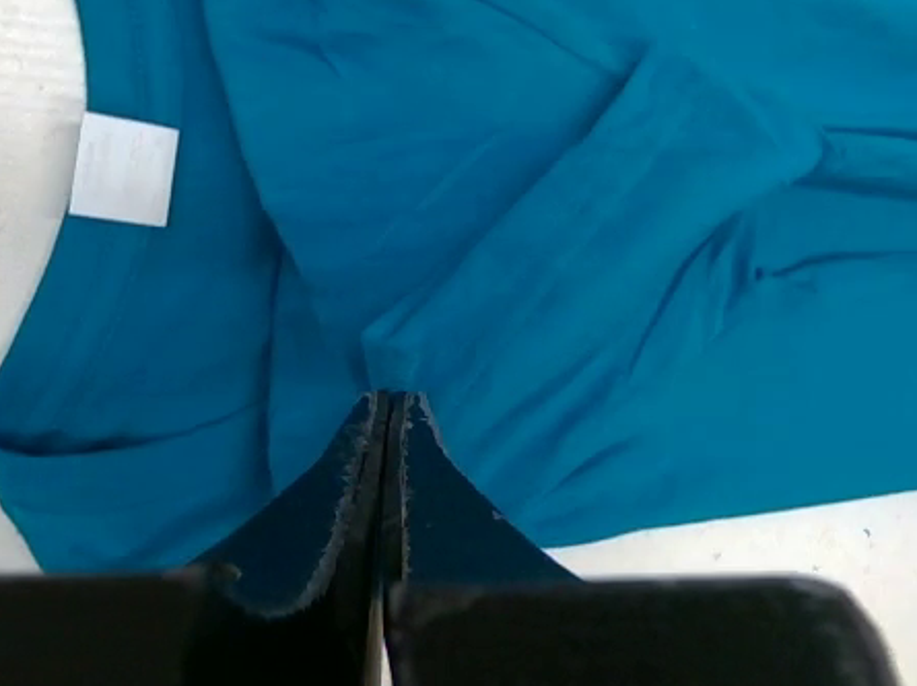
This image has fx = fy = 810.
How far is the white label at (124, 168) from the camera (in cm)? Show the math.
Real span ≈ 2.6 cm
Endpoints: (116, 222), (133, 120)
Span in pixels = √((133 - 116)² + (222 - 120)²) = 103 px
Distance = focal length × real span / span in pixels = 810 × 2.6 / 103 = 20.4 cm
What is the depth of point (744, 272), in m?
0.29
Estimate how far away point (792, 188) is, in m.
0.30
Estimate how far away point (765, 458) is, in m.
0.31
